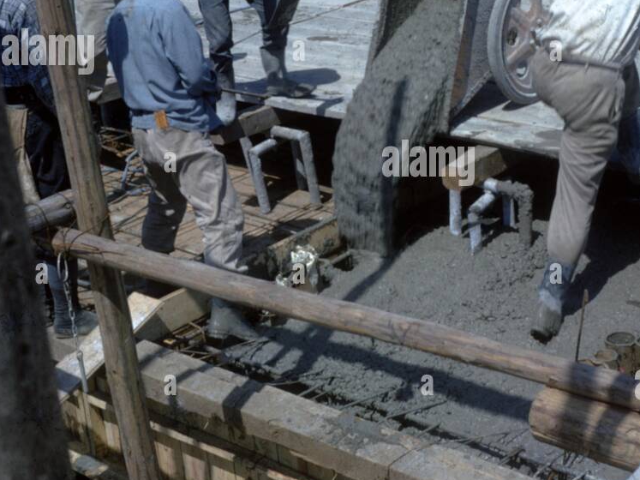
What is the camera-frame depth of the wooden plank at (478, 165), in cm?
675.8
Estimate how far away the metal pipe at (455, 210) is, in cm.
689.8
